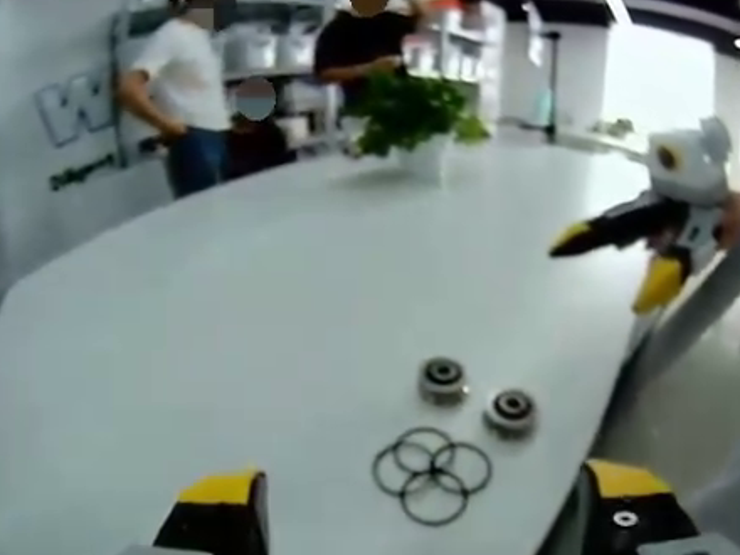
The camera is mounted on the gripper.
Between point (510, 143) and point (720, 286), the object deeper in the scene is point (510, 143).
Between point (239, 184) and point (111, 354), the object deeper in the scene is point (239, 184).
Between point (219, 133) and point (638, 132), the object deeper in the scene is point (638, 132).
The estimated depth of point (140, 187) from the camera is 119.5 centimeters.
